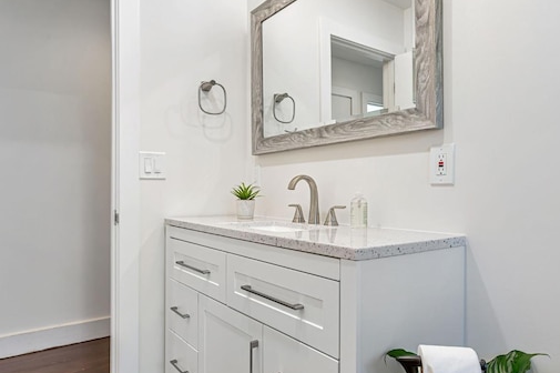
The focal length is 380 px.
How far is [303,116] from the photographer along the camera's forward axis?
71.2 inches

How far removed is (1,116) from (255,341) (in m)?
2.22

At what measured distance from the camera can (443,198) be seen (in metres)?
1.21

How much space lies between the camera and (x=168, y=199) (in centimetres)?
193

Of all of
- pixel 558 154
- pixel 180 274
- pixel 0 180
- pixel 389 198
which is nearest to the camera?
pixel 558 154

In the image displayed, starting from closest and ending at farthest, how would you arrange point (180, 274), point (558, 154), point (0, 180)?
point (558, 154)
point (180, 274)
point (0, 180)

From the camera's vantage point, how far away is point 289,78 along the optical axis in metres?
1.91

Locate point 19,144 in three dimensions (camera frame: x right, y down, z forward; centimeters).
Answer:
(-164, -26, 243)

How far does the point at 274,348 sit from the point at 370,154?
30.5 inches

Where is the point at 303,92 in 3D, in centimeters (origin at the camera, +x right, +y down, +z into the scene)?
(11, -44, 182)

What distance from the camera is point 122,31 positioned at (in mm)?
1805

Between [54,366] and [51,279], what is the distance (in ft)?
1.85

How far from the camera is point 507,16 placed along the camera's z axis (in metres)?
1.08

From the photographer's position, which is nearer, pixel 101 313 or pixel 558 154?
pixel 558 154

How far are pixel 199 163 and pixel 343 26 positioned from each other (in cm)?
98

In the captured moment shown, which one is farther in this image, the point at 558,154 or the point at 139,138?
the point at 139,138

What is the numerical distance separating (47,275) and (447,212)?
2.49 meters

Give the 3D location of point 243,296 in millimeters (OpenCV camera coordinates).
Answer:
(-122, 370, 1268)

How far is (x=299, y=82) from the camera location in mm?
1842

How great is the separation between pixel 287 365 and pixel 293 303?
18 cm

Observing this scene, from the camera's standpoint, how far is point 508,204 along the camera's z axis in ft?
3.46

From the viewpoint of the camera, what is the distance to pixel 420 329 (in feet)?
3.29

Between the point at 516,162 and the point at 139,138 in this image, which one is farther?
the point at 139,138
